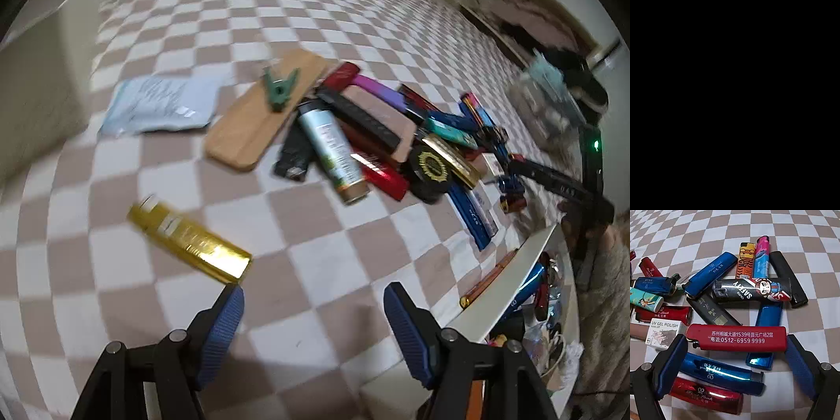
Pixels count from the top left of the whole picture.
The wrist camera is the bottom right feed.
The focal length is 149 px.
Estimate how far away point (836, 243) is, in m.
0.197
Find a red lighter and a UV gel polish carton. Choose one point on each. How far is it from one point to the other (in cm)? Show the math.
Red lighter: pixel (737, 337), depth: about 10.8 cm
UV gel polish carton: pixel (663, 331), depth: about 13.4 cm
Difference across the image: about 7.4 cm
Depth difference = 13.4 - 10.8 = 2.6 cm
Total distance = sqrt(difference across the image^2 + depth difference^2) = sqrt(7.4^2 + 2.6^2) = 7.8 cm
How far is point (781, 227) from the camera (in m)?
0.224
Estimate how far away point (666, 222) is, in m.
0.276
